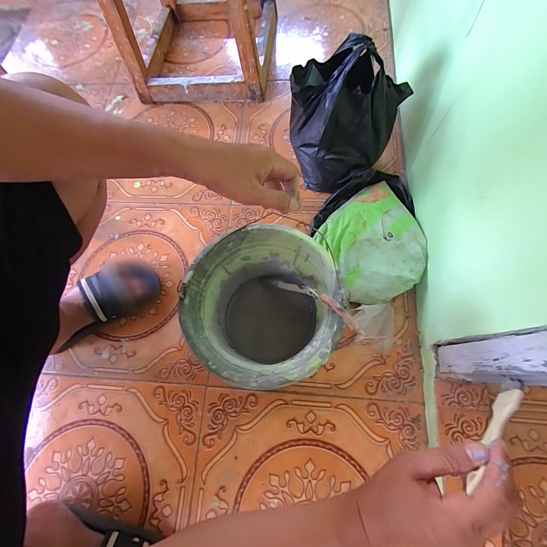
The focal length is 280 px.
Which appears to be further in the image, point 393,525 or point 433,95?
point 433,95

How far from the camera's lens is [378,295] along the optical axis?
0.527 metres

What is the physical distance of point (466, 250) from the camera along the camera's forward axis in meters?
0.430

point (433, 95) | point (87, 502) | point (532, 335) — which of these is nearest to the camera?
point (532, 335)

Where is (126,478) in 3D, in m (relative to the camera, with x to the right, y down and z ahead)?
(-0.261, 0.362, 0.501)

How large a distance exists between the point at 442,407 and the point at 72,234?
61.5 centimetres

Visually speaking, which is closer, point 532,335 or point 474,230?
point 532,335

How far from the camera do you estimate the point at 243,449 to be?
0.504 metres

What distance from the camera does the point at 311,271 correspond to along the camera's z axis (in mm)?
494

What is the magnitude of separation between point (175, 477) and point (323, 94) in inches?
28.57

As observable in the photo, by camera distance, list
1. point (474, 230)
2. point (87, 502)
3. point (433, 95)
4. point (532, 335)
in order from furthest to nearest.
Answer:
point (433, 95) > point (87, 502) > point (474, 230) > point (532, 335)

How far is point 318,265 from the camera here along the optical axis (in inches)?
18.28

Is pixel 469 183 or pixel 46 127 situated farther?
pixel 469 183

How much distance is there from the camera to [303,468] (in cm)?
48.9

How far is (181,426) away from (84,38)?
1178mm

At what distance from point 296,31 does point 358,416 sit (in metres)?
1.051

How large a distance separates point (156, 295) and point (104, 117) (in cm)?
41.0

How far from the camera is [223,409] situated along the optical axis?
52.7cm

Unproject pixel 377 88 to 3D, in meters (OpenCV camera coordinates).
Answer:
(0.175, -0.311, 0.477)

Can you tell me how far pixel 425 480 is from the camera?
0.259 meters

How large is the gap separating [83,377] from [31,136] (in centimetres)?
48.7

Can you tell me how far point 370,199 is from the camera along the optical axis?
1.925ft

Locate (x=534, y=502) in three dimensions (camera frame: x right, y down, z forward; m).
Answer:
(0.440, 0.385, 0.477)
